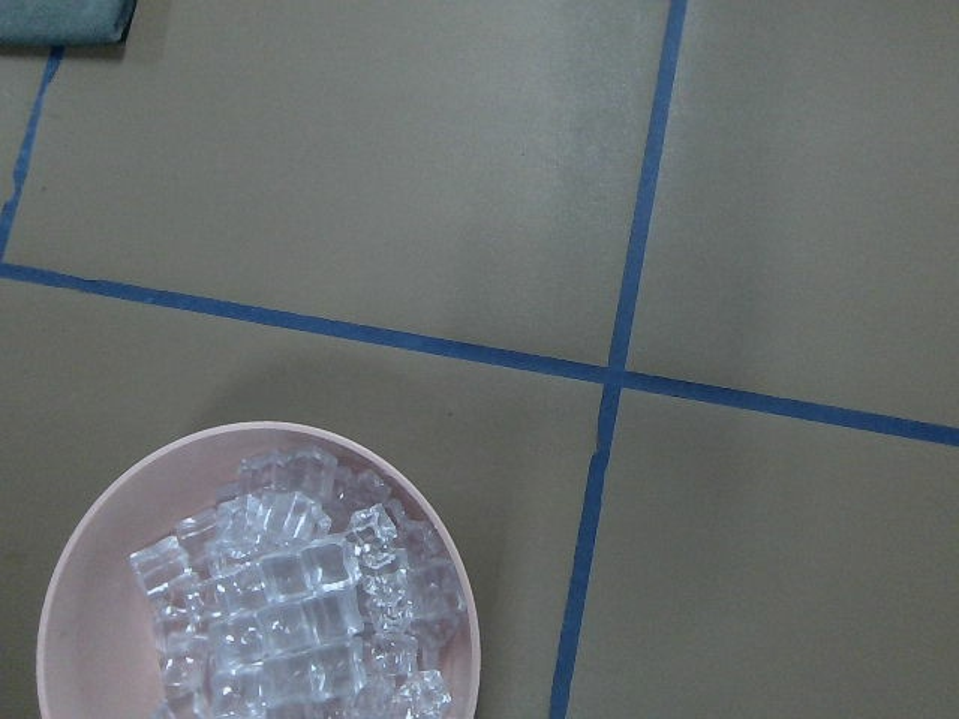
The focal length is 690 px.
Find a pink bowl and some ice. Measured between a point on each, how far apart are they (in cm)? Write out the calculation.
Pink bowl: pixel (98, 673), depth ≈ 33.8 cm
Ice: pixel (331, 565), depth ≈ 34.1 cm
Difference across the image ≈ 12.6 cm
Depth difference = 34.1 - 33.8 = 0.3 cm
Straight-line distance = √(difference across the image² + depth difference²) = √(12.6² + 0.3²) = 12.6 cm
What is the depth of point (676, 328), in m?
0.402
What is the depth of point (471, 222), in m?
0.423
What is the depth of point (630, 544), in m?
0.388
